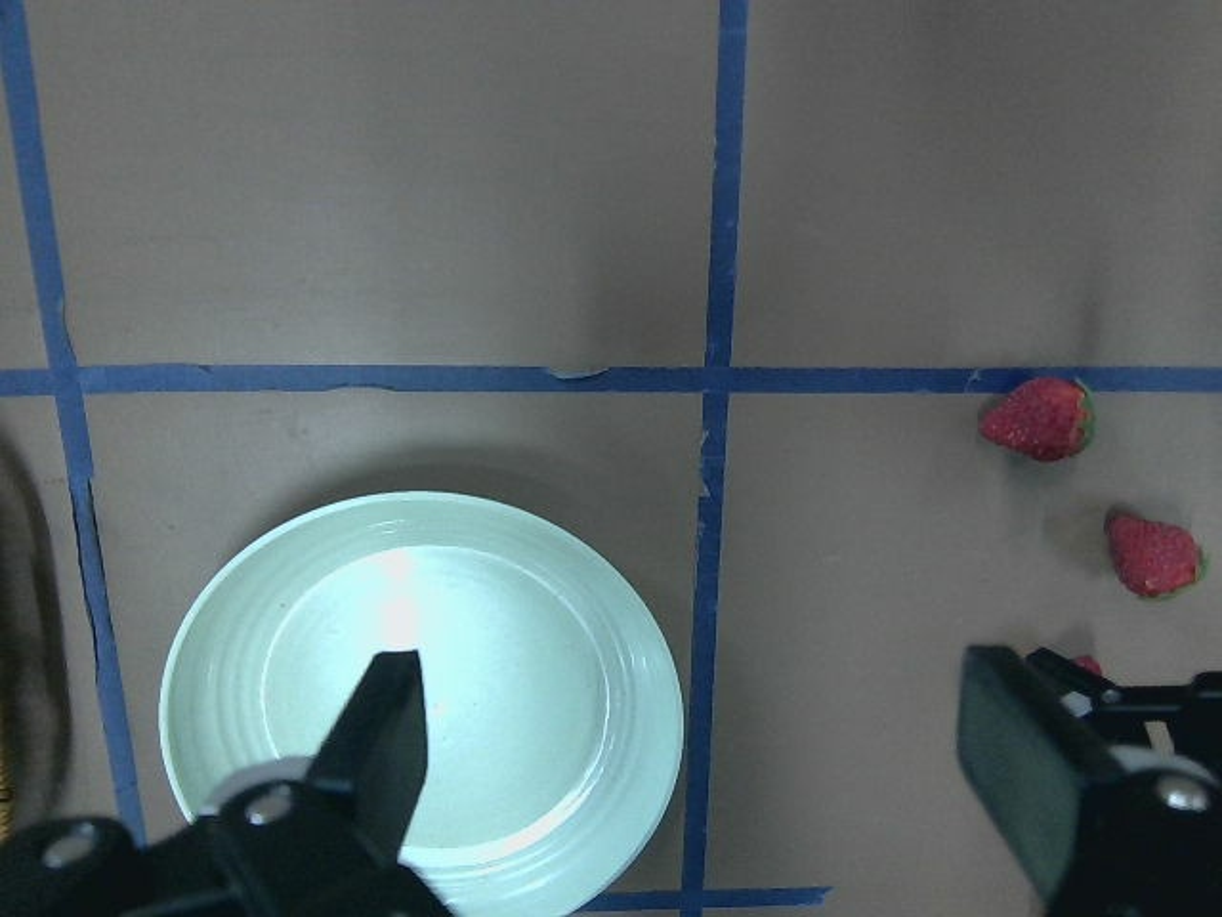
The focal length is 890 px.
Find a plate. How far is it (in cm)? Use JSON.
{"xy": [554, 705], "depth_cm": 36.2}
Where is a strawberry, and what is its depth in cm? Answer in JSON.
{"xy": [1041, 421], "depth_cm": 32.5}
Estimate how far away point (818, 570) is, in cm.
36.1
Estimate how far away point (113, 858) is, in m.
0.092
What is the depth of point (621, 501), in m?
0.348
